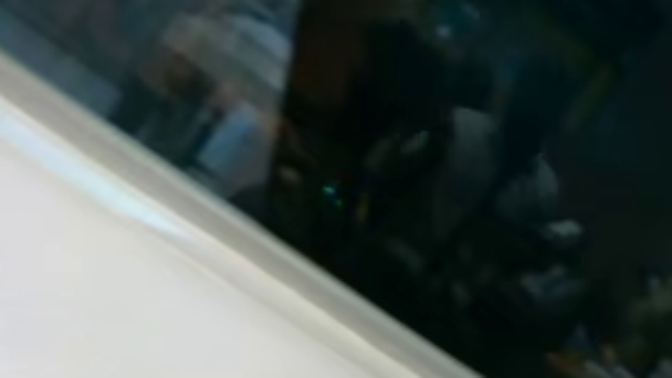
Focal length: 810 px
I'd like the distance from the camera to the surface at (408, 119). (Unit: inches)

about 57.6 inches

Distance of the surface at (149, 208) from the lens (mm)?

about 512 millimeters

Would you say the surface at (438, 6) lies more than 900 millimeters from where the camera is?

yes

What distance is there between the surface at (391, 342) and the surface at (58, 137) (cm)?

about 23.7 centimeters

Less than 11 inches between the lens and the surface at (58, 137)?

no

